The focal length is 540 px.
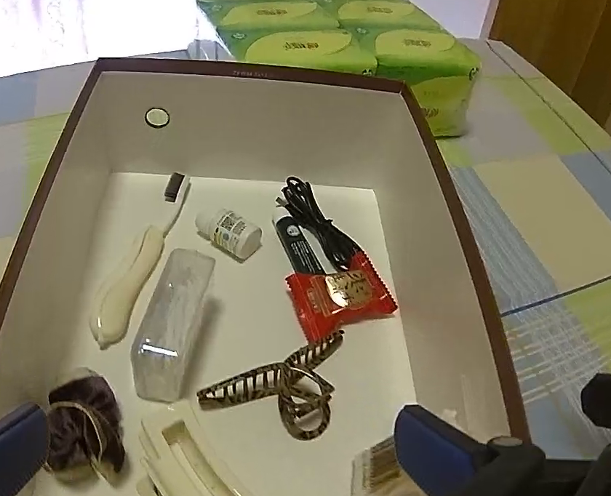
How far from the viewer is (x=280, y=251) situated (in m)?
0.427

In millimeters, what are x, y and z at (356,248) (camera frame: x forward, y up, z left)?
(414, 0, -39)

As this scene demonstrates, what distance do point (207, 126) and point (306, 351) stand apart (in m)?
0.204

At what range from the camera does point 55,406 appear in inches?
9.90

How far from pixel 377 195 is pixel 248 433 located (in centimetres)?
24.5

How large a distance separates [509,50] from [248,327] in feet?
2.231

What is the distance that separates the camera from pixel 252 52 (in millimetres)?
459

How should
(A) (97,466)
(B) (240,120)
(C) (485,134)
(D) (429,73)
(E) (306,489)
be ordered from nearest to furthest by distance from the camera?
(A) (97,466) < (E) (306,489) < (B) (240,120) < (D) (429,73) < (C) (485,134)

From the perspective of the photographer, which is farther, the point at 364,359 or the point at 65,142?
the point at 364,359

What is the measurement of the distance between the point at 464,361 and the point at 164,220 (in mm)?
263

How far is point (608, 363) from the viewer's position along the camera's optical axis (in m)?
0.406

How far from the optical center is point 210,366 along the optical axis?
1.137 feet

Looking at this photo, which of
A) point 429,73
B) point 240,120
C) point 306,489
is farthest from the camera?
point 429,73

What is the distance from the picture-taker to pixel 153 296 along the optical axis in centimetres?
31.8

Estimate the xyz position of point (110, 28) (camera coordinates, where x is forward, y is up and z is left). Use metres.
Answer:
(1.259, 0.575, 0.482)

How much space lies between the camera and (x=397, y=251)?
1.379 feet

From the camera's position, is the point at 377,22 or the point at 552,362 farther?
the point at 377,22

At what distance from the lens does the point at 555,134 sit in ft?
2.105

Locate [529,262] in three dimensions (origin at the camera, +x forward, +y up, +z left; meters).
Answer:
(0.472, -0.011, -0.207)

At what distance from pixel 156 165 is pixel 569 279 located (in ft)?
1.281

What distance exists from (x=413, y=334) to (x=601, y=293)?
0.229 meters

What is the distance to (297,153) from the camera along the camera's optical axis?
46.1 centimetres

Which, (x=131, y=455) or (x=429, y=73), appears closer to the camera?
(x=131, y=455)
